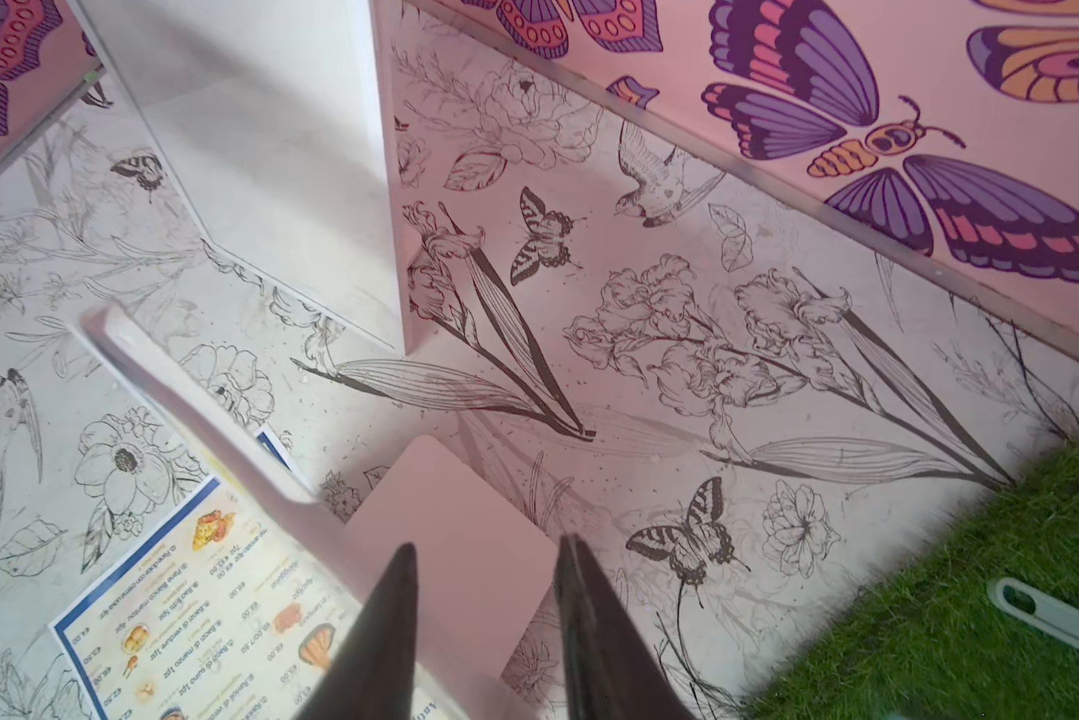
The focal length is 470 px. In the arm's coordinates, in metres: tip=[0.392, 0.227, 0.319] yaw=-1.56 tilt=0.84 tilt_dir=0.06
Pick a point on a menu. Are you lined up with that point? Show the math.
Menu: at (201, 638)
Where the gripper would land if it went straight down: (510, 521)
Offset right in the image ≈ -0.241 m
Offset up in the image ≈ -0.080 m
Image right, in the arm's axes = (cos(yaw), sin(yaw)) = (cos(-1.56), sin(-1.56)) = (0.011, -1.000)
Image up, in the arm's axes = (-sin(yaw), cos(yaw)) = (1.000, 0.011)
Move = offset right × image right + offset up × image up = -0.241 × (0.011, -1.000) + (-0.080) × (1.000, 0.011) = (-0.083, 0.240) m
Target = tip + move = (0.392, 0.227) + (-0.083, 0.240) = (0.309, 0.467) m
Distance to move = √((-0.083)² + 0.240²) = 0.254 m
Lined up (within 0.02 m)? 0.254 ≥ 0.02, so no
